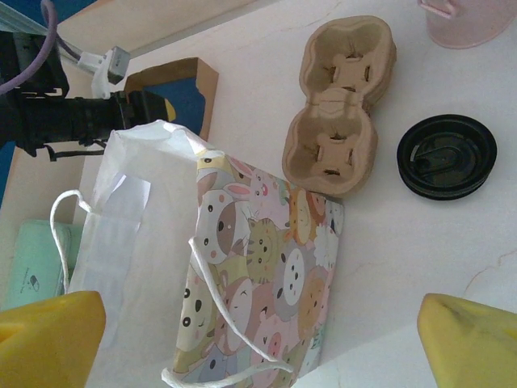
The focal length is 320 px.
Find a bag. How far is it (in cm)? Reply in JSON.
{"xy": [270, 238], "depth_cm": 26.1}
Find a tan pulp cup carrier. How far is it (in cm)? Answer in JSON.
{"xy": [350, 52], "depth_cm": 40.9}
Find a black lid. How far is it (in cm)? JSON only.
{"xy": [447, 153], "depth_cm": 34.2}
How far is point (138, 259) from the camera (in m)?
0.30
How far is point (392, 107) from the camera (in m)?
0.41
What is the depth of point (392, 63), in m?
0.36
